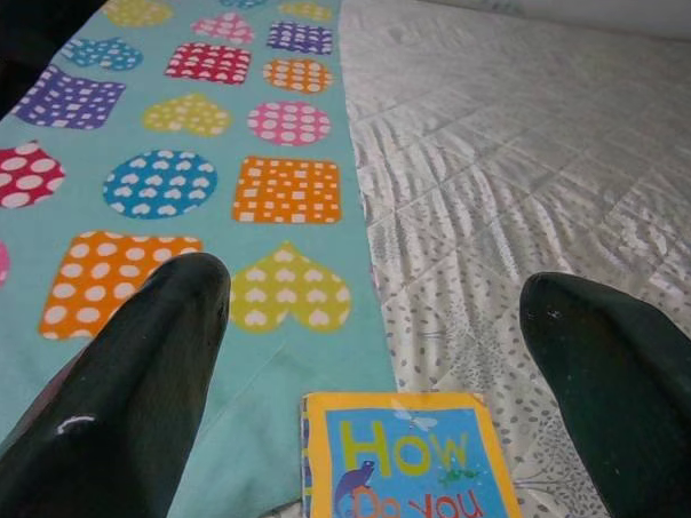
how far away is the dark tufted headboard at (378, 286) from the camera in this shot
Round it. No dark tufted headboard in view, so I can't say.
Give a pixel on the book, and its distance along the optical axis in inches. (408, 461), 14 inches
